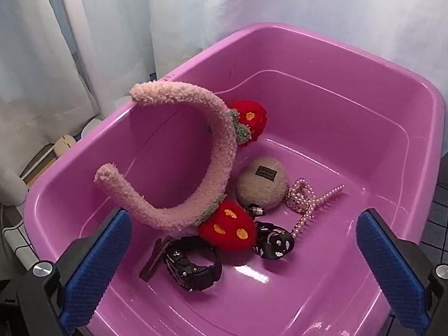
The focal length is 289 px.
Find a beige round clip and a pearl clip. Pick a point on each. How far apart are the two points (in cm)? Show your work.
Beige round clip: at (261, 182), depth ≈ 33.8 cm
Pearl clip: at (308, 199), depth ≈ 33.3 cm
Gap in the image plane ≈ 6.0 cm
Depth gap = 33.8 − 33.3 = 0.5 cm
Straight-line distance = √(gap in the image plane² + depth gap²) = √(6.0² + 0.5²) = 6.0 cm
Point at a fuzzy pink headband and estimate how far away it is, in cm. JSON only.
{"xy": [219, 154], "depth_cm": 31.2}
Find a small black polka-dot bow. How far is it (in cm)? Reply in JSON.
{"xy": [275, 241], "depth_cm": 29.0}
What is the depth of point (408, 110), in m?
0.276
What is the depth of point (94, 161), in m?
0.211
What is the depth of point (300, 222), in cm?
31.5
